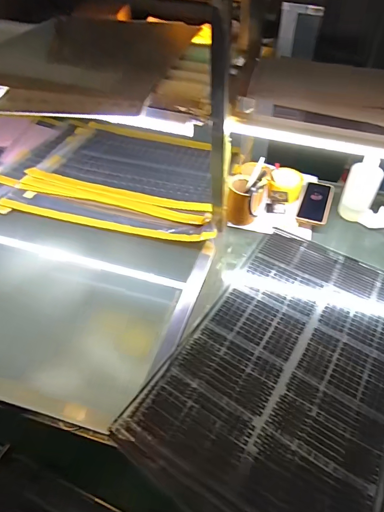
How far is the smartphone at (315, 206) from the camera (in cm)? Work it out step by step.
Opposite edges: (321, 182), (310, 223)
Physical size parallel to the image plane ≈ 11.4 cm
Size in pixels = sqrt((321 - 310)^2 + (223 - 182)^2) = 42 px
Focal length ≈ 320 px
Distance = focal length * physical size / size in pixels = 320 * 11.4 / 42 = 86.9 cm
